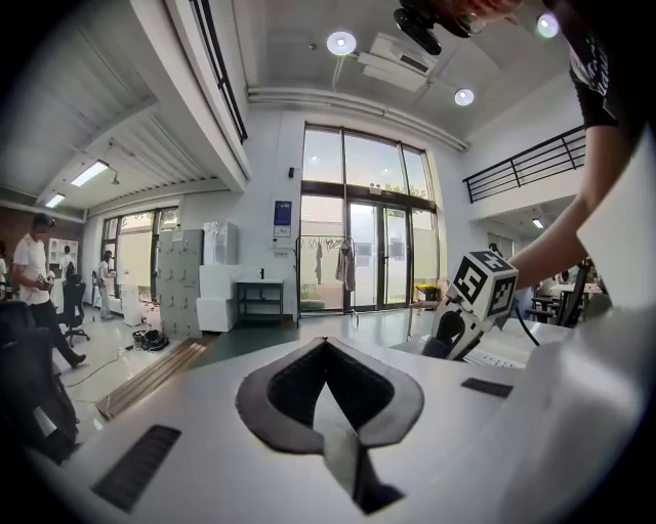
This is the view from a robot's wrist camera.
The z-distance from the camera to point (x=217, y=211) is 231.1 cm.
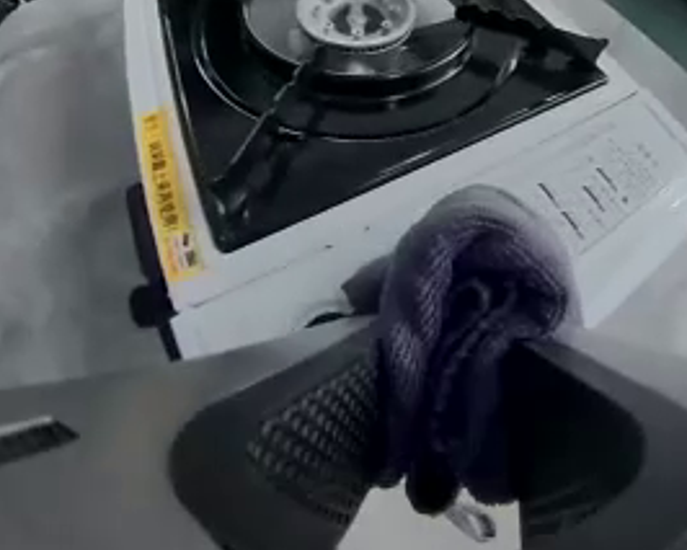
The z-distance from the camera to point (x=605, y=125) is 15.0 cm.
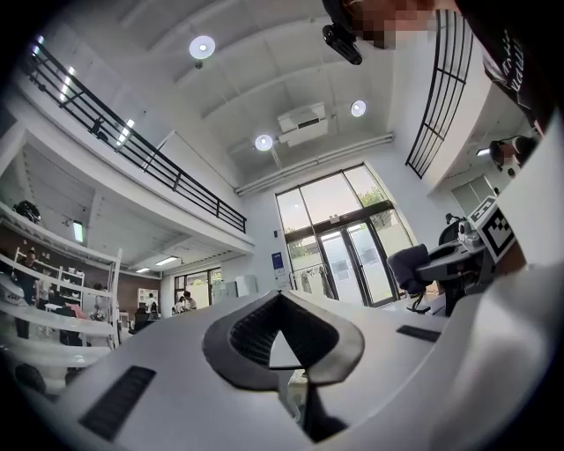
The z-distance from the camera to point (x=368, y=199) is 349.5 cm.
